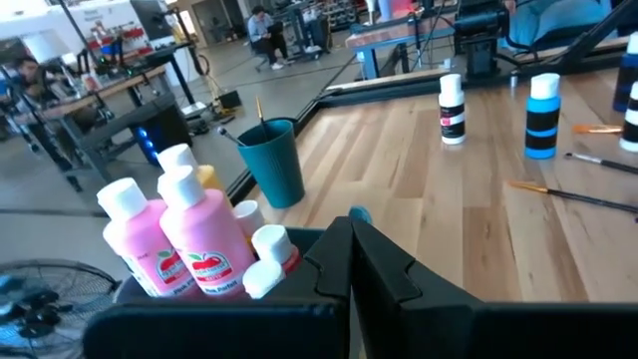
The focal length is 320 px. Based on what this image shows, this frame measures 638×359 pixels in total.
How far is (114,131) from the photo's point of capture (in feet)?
10.179

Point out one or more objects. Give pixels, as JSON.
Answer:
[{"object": "bin", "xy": [199, 298]}]

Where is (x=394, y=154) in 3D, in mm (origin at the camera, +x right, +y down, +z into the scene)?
(117, -45, 516)

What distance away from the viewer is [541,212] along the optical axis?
1.078 ft

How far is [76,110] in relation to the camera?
290.4cm

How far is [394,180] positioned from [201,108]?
435.1cm

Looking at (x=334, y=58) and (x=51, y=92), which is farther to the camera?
(x=334, y=58)

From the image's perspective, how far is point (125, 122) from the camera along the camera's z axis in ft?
10.378

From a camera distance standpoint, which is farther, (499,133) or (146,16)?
(146,16)

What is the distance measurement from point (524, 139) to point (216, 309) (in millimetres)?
519

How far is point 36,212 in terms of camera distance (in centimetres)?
309.4

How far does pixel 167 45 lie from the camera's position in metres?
3.925

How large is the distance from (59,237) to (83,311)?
1603mm

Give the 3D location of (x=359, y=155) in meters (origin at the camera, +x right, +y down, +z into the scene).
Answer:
(0.064, -0.046, 0.545)

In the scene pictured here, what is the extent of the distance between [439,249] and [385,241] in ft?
0.868

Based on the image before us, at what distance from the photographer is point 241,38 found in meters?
5.664

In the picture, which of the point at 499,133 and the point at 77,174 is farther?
the point at 77,174

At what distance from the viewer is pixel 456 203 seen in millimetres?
376
